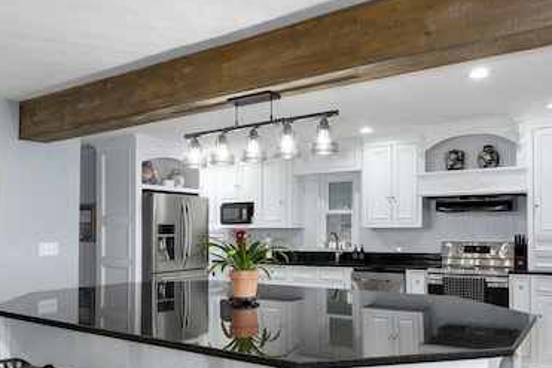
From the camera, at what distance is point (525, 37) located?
6.62 feet

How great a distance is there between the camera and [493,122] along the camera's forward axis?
15.6 ft

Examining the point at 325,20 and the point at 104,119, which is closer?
the point at 325,20

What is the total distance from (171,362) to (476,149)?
3.98 metres

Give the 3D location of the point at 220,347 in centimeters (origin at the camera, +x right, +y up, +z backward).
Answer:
(-19, -56, -170)

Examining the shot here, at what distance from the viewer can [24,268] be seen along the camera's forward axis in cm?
432

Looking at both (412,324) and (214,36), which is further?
(214,36)

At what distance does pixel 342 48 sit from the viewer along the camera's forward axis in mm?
2454

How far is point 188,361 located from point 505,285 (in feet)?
10.8

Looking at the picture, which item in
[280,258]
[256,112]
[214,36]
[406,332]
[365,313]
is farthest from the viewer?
[280,258]

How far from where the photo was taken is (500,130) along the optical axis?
4716 millimetres

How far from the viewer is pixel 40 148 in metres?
4.56

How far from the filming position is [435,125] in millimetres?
5055

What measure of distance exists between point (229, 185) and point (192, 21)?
4.20 metres

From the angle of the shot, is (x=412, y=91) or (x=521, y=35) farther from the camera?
(x=412, y=91)

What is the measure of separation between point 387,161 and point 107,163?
3253 millimetres

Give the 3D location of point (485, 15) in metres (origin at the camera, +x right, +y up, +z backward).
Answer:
(0.87, 0.69, -2.06)

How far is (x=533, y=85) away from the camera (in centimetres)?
365

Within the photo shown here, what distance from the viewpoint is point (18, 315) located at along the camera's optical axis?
2436 mm

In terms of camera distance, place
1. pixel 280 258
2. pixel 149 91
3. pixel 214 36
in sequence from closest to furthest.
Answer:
1. pixel 214 36
2. pixel 149 91
3. pixel 280 258

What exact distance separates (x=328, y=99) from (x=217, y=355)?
2846mm

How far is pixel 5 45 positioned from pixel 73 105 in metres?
0.88

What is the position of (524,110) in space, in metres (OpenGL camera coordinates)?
(2.22, 0.65, -4.39)
